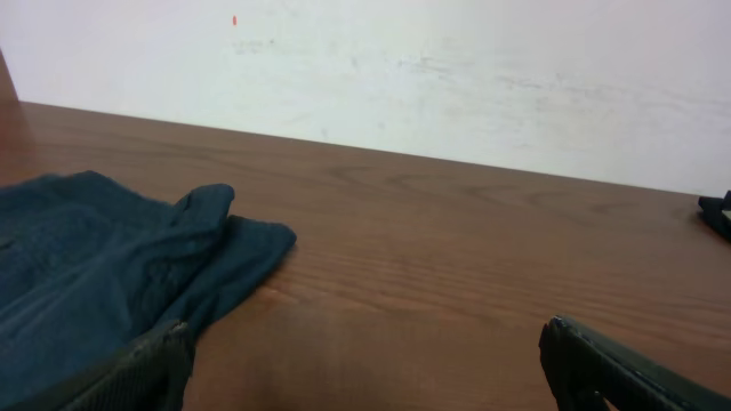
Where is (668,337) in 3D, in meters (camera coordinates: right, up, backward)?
(0.279, -0.122, -0.341)

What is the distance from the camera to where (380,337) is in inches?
11.68

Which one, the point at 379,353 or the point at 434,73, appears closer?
the point at 379,353

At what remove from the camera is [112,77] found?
557 mm

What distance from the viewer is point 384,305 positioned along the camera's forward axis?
1.073 ft

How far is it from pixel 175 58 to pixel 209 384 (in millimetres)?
481

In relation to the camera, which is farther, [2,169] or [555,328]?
[2,169]

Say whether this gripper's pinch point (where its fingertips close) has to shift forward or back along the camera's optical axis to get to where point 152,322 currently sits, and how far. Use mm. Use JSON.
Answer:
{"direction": "forward", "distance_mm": 143}

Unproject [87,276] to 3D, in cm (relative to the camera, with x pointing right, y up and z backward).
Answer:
(-17.4, -4.4, -22.7)

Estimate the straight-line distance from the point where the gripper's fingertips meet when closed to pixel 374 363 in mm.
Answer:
199

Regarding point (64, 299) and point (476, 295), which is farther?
point (476, 295)

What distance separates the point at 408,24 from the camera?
512 millimetres

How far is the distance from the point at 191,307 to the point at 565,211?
483mm

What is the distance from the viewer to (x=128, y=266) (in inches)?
9.53

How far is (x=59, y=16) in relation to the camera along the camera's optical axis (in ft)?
1.70

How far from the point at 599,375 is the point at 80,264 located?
0.34 metres

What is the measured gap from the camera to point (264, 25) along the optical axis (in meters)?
0.52

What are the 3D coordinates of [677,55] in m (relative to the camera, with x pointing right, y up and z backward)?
(0.441, 0.215, -0.523)

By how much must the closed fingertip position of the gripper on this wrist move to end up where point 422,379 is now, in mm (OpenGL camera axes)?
(40, -93, -175)

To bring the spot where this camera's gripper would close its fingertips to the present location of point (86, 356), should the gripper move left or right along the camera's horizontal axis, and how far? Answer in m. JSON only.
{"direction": "left", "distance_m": 0.157}

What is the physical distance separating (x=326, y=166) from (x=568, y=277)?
0.34m

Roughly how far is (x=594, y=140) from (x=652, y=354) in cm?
37.5

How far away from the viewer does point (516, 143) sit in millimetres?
595

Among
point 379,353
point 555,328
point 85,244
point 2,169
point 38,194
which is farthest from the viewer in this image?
point 2,169

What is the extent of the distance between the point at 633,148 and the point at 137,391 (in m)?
0.72

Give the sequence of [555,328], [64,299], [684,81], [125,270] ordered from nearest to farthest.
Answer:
[555,328]
[64,299]
[125,270]
[684,81]

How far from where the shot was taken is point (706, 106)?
0.56 m
